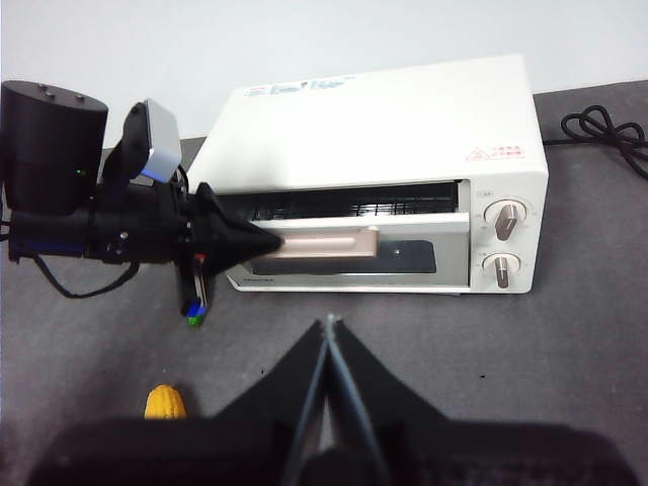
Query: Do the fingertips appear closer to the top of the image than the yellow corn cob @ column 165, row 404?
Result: yes
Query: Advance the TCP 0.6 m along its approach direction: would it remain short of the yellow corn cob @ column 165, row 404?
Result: no
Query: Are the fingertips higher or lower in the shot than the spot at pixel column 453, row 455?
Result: higher
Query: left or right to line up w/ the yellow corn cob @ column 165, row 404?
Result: left
